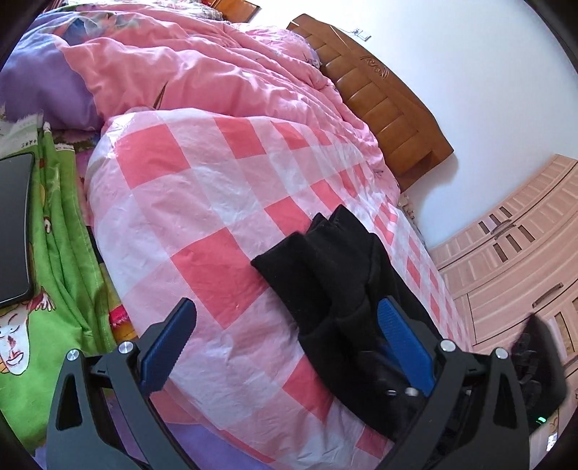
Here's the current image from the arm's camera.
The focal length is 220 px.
Report the depth value at the spot at pixel (259,69). Reply in plain English. The distance from the camera to the spot at pixel (259,69) is 22.6 inches.
Between the spot at pixel (232,254) and the spot at pixel (355,172), which is nearer the lens? Reply in plain English. Depth-wise, of the spot at pixel (355,172) and the spot at pixel (232,254), the nearer is the spot at pixel (232,254).
Is the spot at pixel (447,177) at less than 100 inches from the camera? Reply YES or NO. YES
